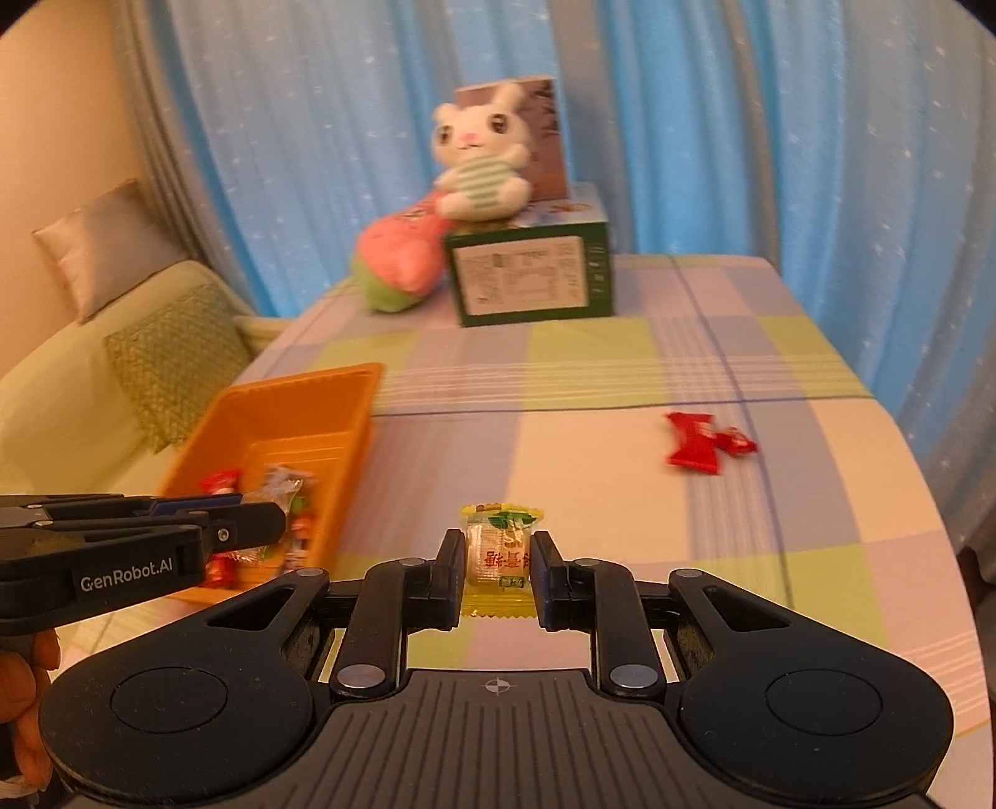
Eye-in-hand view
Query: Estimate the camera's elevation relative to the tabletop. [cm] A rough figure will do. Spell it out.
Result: Twenty-nine centimetres.
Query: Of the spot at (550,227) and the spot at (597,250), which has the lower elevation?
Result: The spot at (597,250).
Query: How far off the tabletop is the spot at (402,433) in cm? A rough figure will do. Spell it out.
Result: Zero centimetres.
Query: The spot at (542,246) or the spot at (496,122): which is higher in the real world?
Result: The spot at (496,122).
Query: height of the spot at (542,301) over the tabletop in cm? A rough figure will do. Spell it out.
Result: Three centimetres.
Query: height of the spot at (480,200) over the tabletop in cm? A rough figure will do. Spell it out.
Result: Sixteen centimetres.
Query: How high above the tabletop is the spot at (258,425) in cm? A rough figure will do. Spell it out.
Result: Two centimetres.
